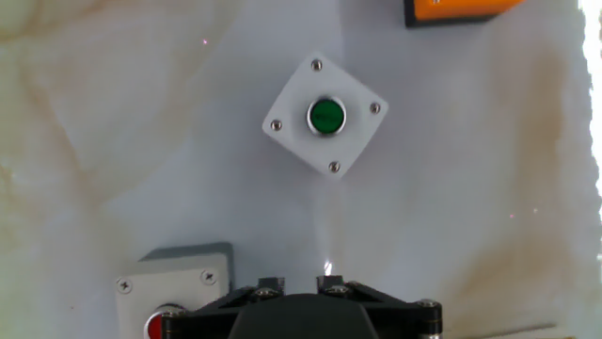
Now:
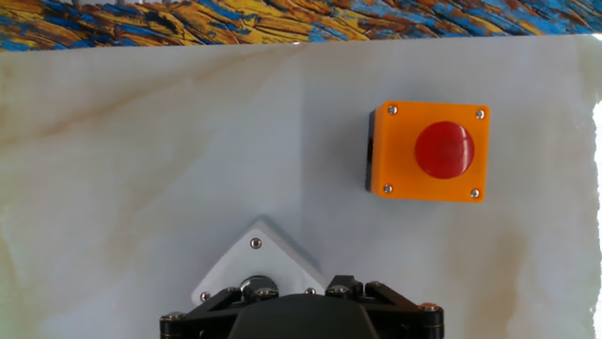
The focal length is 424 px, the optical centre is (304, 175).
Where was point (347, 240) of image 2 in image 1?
[394, 83]
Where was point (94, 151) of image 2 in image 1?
[136, 24]
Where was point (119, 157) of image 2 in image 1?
[161, 28]
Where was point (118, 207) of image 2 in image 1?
[168, 78]
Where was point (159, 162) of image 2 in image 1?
[201, 28]
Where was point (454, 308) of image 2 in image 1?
[504, 136]
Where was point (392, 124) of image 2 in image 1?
out of view
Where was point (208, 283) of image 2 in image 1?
[276, 112]
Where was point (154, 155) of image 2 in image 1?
[195, 22]
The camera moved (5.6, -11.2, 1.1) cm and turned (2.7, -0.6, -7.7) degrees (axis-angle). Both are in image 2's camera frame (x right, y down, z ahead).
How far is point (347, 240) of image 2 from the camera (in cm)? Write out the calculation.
Match in image 1: (394, 83)
Lens distortion: small
Corrected for the turn = (394, 83) rotated by (-2.7, 0.6, 7.7) degrees = (408, 117)
Shift in y = 117 - 240 = -123 px
Pixels from centre = 117 - 175 = -58 px
Depth = (focal length × move down - pixels from centre × move ahead) / shift = (424 × (-11.2) - (-58) × 1.1) / (-123) = (-4748.8 - (-63.8)) / (-123) = -4685 / (-123) = 38.1 cm
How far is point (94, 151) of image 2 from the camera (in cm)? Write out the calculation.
Match in image 1: (136, 24)
Lens distortion: small
Corrected for the turn = (136, 24) rotated by (-2.7, 0.6, 7.7) degrees = (164, 26)
Shift in y = 26 - 151 = -125 px
Pixels from centre = 26 - 175 = -149 px
Depth = (focal length × move down - pixels from centre × move ahead) / shift = (424 × (-11.2) - (-149) × 1.1) / (-125) = (-4748.8 - (-163.9)) / (-125) = -4584.9 / (-125) = 36.7 cm
